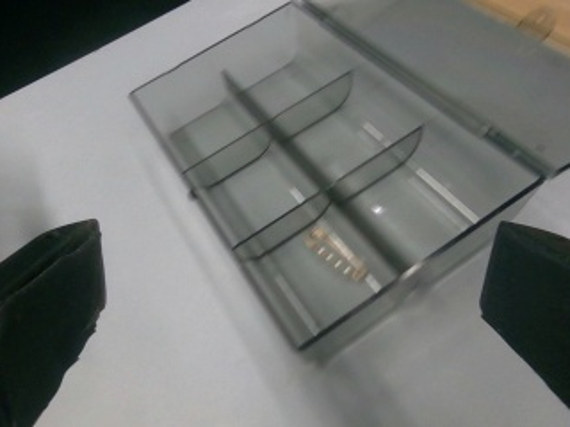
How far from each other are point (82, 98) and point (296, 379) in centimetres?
26.8

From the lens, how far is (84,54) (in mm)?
358

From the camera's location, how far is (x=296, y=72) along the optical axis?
0.277 metres

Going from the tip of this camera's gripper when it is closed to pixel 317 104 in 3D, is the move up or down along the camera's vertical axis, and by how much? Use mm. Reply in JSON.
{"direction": "up", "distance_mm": 74}

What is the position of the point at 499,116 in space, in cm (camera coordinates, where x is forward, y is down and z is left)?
(23.8, -5.7, -12.5)

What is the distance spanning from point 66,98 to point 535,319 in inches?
13.32

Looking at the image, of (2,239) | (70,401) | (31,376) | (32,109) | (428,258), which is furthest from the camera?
(32,109)

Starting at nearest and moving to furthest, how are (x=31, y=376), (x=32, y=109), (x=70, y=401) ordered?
1. (x=31, y=376)
2. (x=70, y=401)
3. (x=32, y=109)

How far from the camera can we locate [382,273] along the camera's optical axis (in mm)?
198

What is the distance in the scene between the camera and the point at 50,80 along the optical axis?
0.318 m

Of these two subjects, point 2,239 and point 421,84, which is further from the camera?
point 2,239

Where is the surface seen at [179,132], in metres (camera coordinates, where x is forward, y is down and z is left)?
(0.263, -0.056, 0.074)

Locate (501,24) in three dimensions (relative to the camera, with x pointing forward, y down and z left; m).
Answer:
(0.276, -0.130, -0.147)

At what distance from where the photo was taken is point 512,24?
0.900 ft

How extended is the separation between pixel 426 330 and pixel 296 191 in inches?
3.91

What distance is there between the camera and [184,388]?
0.597 feet

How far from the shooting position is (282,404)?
0.174m

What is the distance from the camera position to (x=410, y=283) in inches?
6.61

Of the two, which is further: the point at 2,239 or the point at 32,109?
the point at 32,109

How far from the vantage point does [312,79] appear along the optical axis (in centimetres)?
27.2

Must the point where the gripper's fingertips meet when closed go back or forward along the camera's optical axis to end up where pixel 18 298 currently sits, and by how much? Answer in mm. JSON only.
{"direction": "back", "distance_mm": 58}

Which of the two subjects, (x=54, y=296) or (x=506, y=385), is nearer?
(x=54, y=296)

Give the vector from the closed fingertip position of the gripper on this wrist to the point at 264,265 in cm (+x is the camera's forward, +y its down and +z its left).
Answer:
(9.4, 2.2, 1.0)

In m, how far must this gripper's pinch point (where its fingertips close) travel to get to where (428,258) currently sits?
0.069

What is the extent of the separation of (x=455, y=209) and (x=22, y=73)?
1.264ft

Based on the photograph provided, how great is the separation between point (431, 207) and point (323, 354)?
97 millimetres

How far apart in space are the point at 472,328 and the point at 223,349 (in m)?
0.116
